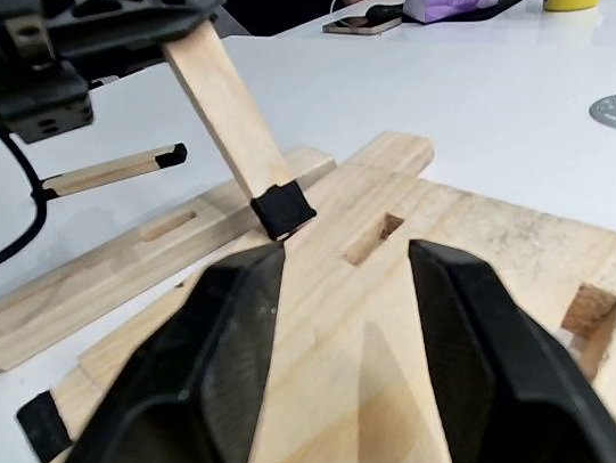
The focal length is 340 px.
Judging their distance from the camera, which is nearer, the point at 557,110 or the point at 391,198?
the point at 391,198

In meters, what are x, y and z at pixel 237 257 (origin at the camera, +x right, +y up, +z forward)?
(-0.017, -0.006, 0.085)

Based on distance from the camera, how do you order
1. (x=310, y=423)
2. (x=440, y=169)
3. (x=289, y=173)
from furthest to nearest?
(x=440, y=169)
(x=289, y=173)
(x=310, y=423)

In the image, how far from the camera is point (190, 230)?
0.678ft

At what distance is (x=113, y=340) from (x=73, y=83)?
10.2 cm

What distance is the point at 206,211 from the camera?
8.63 inches

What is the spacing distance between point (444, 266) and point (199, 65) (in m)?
0.147

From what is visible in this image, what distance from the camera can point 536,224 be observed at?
142 mm

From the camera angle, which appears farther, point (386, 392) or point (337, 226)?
point (337, 226)

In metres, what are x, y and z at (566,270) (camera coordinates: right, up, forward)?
(0.097, -0.015, 0.123)

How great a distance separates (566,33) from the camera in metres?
0.387

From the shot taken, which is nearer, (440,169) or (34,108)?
(34,108)

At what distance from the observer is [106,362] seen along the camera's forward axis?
0.473 feet

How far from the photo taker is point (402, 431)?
9.7 centimetres

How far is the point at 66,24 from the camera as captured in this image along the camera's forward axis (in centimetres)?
13.2

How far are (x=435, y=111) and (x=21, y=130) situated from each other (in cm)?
28.4

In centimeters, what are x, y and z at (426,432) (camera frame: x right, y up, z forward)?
(3.4, -5.7, 9.5)

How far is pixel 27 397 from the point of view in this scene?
0.544 ft

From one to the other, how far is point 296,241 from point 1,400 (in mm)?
156

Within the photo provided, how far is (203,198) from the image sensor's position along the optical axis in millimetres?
231

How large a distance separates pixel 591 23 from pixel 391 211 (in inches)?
17.59

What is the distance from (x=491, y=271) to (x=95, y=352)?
15.5cm

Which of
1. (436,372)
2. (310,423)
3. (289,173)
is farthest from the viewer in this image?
(289,173)
